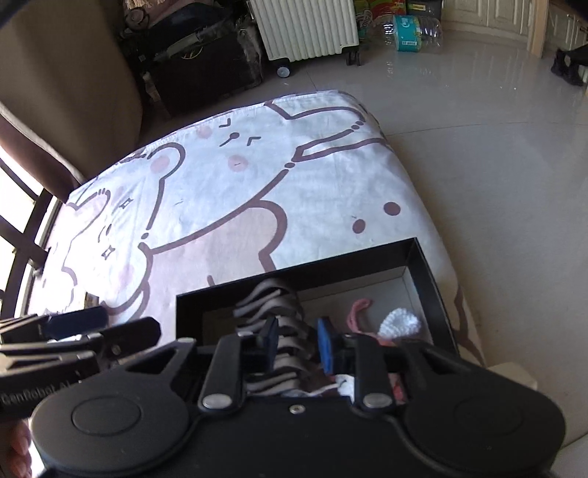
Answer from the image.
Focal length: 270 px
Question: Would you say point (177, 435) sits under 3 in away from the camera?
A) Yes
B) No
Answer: A)

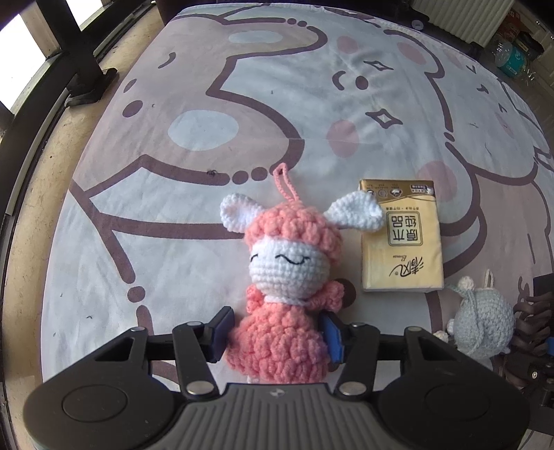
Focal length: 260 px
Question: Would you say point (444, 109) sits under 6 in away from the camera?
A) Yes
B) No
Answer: B)

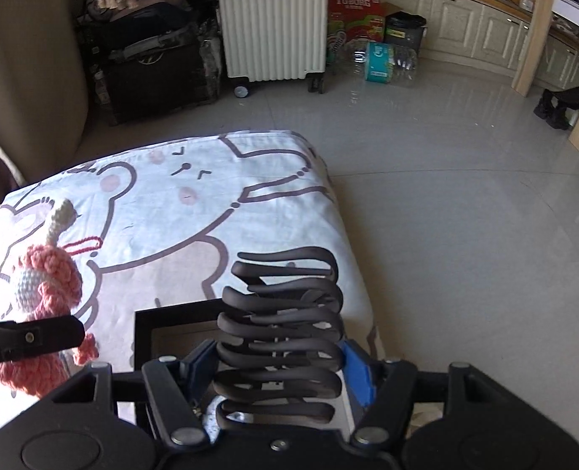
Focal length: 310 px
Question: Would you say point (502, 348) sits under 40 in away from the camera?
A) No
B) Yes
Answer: B)

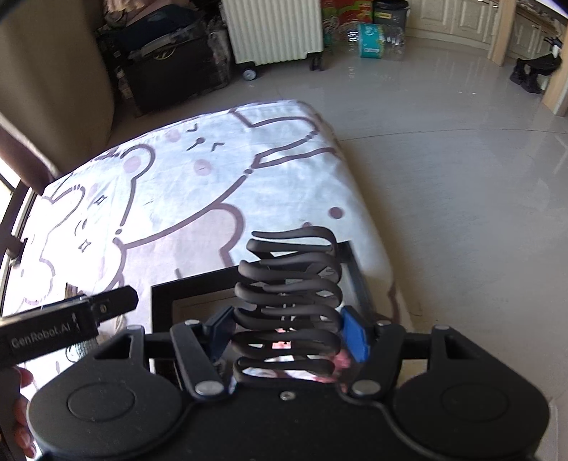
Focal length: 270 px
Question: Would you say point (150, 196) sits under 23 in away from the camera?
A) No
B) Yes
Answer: B)

